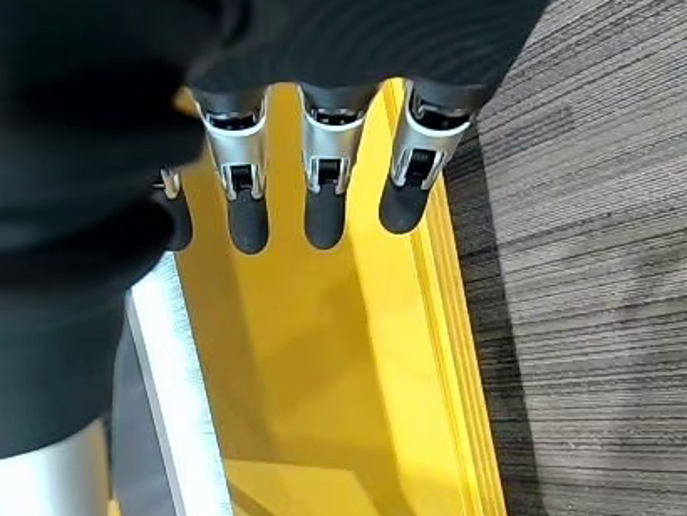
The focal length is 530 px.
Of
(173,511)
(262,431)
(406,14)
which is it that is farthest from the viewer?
(173,511)

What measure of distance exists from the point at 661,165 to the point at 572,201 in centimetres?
7.8

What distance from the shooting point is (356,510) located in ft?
1.858

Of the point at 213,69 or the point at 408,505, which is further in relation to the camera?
the point at 408,505

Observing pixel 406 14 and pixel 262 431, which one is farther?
pixel 262 431

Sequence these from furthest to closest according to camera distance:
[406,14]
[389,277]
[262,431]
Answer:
[262,431] > [389,277] > [406,14]

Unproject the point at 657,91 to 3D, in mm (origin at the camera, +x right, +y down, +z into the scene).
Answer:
(280, -146, 532)

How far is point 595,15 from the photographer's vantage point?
0.558m

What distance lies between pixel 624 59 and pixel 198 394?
810mm

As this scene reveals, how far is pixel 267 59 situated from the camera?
0.075m

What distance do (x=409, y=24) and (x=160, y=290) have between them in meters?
1.020

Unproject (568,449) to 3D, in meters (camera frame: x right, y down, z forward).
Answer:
(0.252, 0.216, 0.594)

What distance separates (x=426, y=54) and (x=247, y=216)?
105 millimetres

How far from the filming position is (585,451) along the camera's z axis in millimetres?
583

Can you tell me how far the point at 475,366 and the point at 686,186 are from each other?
248 mm

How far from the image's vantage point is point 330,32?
0.238 feet

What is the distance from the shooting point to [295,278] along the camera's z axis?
590 millimetres

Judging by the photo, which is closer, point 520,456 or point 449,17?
point 449,17

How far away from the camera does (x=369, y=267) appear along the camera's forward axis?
1.682ft

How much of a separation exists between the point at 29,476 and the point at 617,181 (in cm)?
58.5

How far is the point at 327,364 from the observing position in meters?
0.569

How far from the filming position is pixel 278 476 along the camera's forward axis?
25.84 inches

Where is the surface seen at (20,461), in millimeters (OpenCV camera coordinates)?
(-39, 24, 58)
